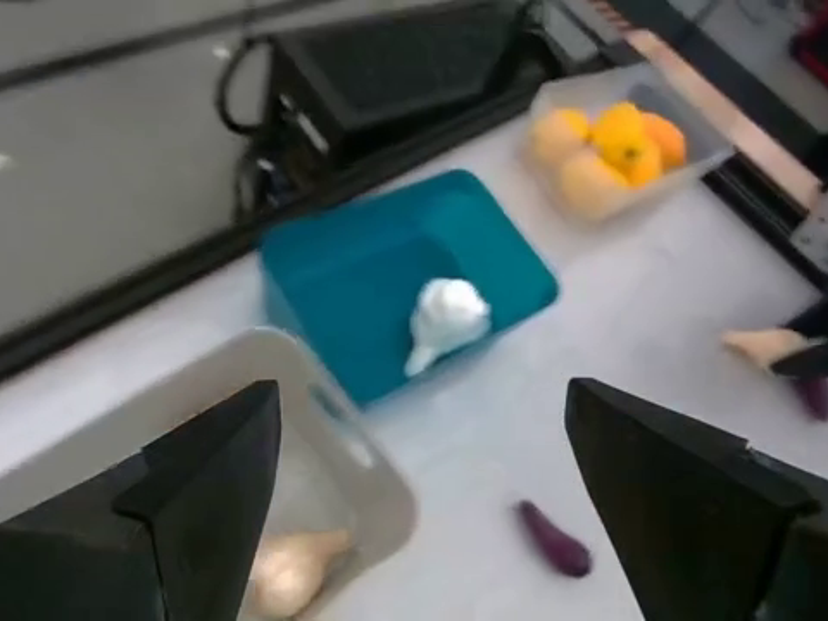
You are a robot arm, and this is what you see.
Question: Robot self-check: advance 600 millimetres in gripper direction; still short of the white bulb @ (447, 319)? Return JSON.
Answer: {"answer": false}

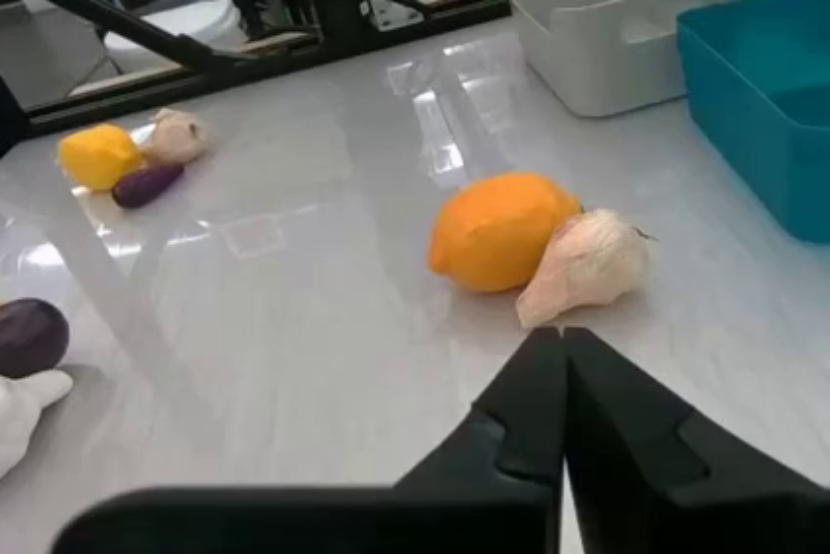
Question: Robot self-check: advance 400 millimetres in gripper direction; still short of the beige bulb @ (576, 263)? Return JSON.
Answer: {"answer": false}

